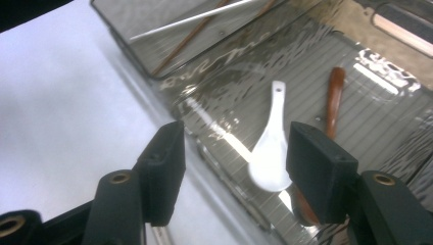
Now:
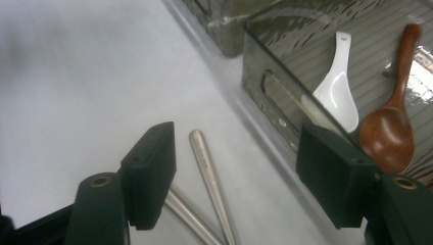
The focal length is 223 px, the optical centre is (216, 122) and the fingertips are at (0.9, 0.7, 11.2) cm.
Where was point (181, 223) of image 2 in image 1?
out of view
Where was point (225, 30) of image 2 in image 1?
[168, 92]
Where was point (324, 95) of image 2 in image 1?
[264, 149]
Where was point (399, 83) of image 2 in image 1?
[329, 126]
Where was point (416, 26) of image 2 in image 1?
[340, 68]
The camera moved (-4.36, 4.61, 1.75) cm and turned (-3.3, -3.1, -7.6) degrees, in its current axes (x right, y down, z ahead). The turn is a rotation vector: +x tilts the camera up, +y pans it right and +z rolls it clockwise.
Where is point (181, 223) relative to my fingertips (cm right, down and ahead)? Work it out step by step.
Same point in image 1: out of view, so can't triangulate
Depth by eye: about 18.0 cm
Right of the camera = (x - centre x) * depth / focal length = (181 - 216) * 18.0 / 223 = -2.8 cm
Down from the camera = (y - centre y) * depth / focal length = (223 - 122) * 18.0 / 223 = 8.2 cm
Offset = (right, down, depth) - fingertips = (-2.8, 8.2, 18.0) - (0.9, 0.7, 11.2) = (-3.7, 7.5, 6.8) cm
Between the fingers? no
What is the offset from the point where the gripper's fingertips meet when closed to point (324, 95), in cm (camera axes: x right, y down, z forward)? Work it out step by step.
Same point in image 1: (264, 149)
Lens distortion: small
Corrected for the turn = (264, 149) rotated by (3.3, 3.1, 7.6) degrees = (273, 143)
Parallax in x = 273 - 324 = -51 px
Pixels from centre = 273 - 216 = 57 px
Depth = (focal length * move right - pixels from centre * move ahead) / parallax = (223 * (-4.36) - 57 * 1.75) / (-51) = (-972.28 - 99.75) / (-51) = -1072.03 / (-51) = 21.0 cm
Right of the camera = (x - centre x) * depth / focal length = (324 - 216) * 21.0 / 223 = 10.2 cm
Down from the camera = (y - centre y) * depth / focal length = (95 - 122) * 21.0 / 223 = -2.5 cm
Offset = (right, down, depth) - fingertips = (10.2, -2.5, 21.0) - (0.9, 0.7, 11.2) = (9.3, -3.2, 9.8) cm
Between the fingers? no
